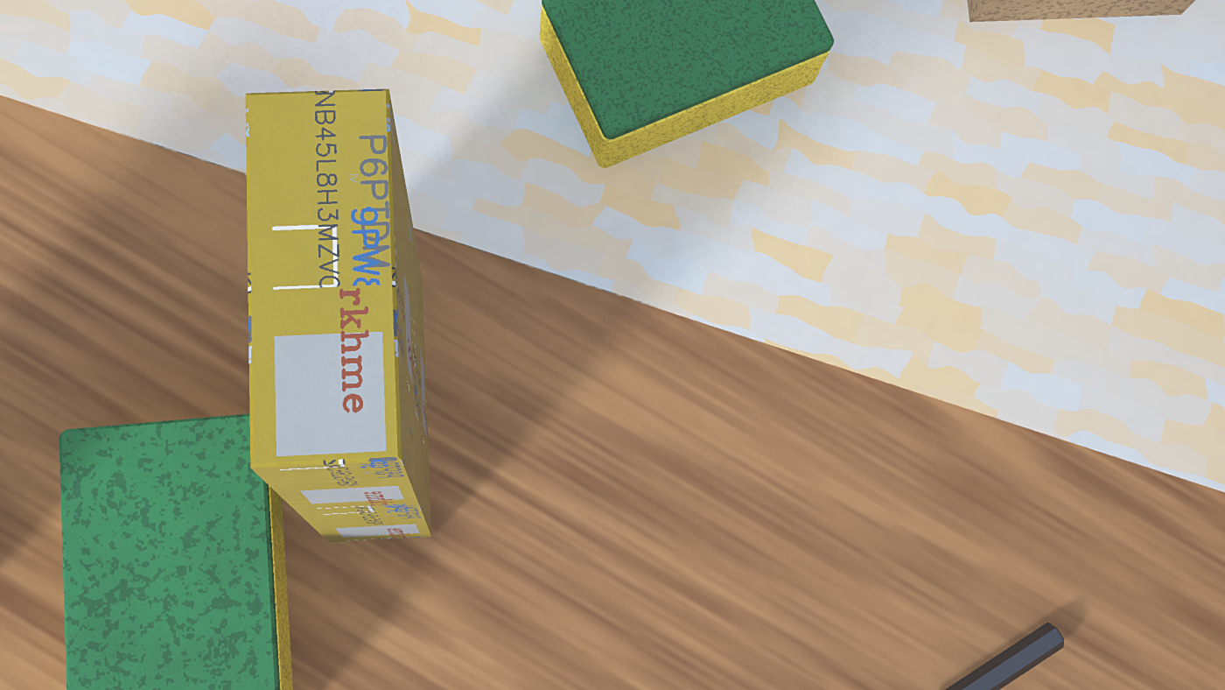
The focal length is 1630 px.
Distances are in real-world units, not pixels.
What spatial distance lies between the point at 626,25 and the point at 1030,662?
254mm

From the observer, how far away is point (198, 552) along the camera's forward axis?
503 mm

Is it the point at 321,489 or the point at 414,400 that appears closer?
the point at 321,489

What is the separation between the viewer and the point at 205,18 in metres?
0.580

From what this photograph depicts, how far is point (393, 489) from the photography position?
0.421 m

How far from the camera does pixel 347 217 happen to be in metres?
0.384

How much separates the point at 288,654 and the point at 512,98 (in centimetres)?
20.8

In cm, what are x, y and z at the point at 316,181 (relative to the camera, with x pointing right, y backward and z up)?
(-7.0, -38.5, 3.9)

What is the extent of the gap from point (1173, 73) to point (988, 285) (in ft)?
0.364

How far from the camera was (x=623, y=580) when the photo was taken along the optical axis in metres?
0.550

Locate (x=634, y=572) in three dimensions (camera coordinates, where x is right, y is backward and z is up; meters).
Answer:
(0.008, -0.551, -0.077)

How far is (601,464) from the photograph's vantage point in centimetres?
55.8

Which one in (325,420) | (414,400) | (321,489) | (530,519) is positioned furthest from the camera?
(530,519)

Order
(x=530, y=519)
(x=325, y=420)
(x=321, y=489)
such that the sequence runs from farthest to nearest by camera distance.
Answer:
(x=530, y=519) → (x=321, y=489) → (x=325, y=420)

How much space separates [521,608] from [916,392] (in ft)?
0.514

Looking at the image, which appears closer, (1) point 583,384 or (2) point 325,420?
(2) point 325,420

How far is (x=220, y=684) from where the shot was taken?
495 mm

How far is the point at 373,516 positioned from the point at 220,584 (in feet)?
0.199

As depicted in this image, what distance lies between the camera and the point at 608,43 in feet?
1.801

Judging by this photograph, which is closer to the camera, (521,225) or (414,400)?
(414,400)

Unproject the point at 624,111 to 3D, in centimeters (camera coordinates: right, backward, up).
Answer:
(0.4, -54.4, 7.8)

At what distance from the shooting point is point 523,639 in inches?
21.39

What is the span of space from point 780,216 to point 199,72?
212 mm
